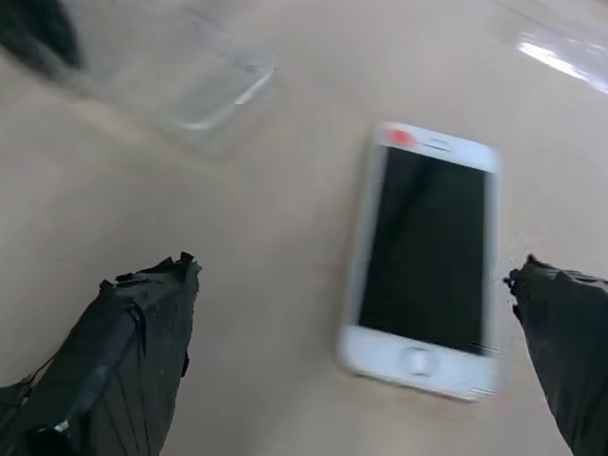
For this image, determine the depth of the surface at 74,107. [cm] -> It's 20.5 centimeters away.
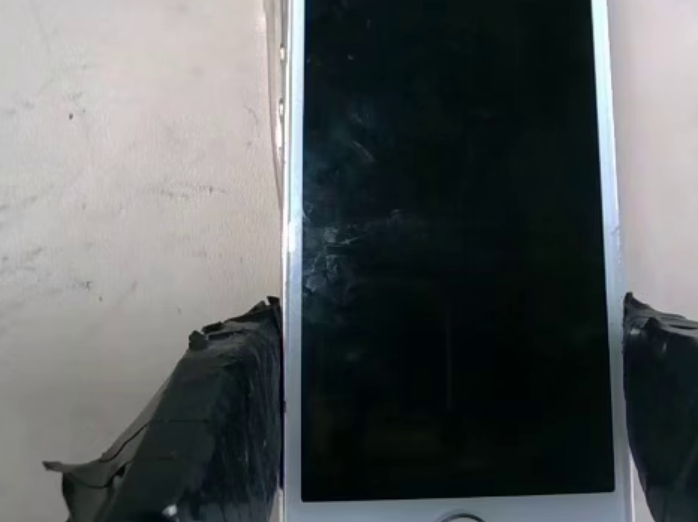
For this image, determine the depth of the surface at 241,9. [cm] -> It's 10.8 centimeters away.
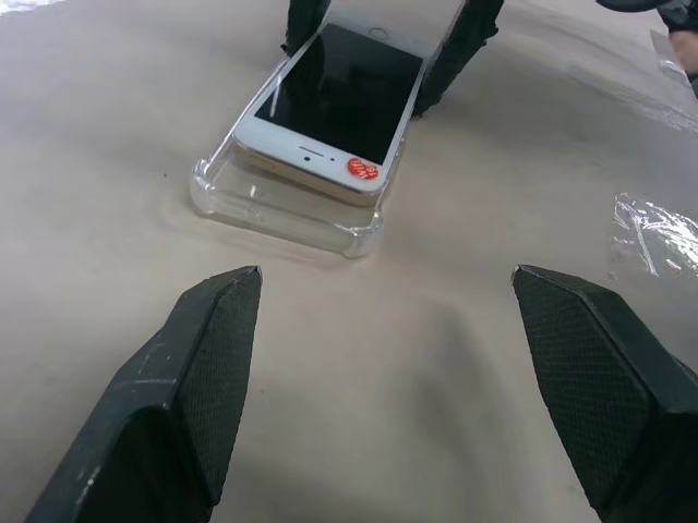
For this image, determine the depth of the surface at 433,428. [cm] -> It's 10.3 centimeters away.
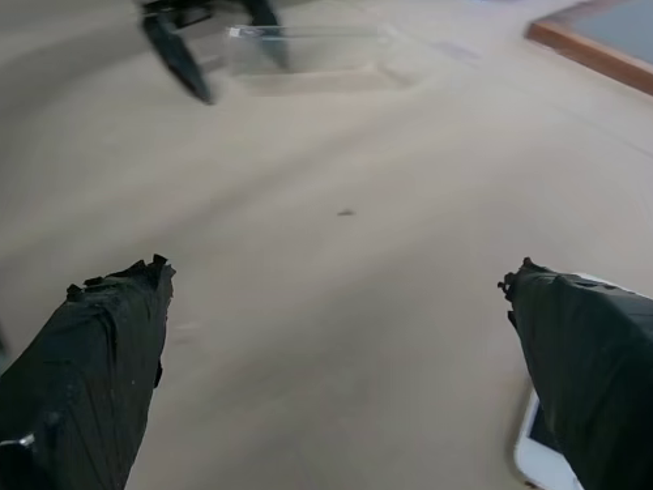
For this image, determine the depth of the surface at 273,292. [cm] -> It's 24.7 centimeters away.
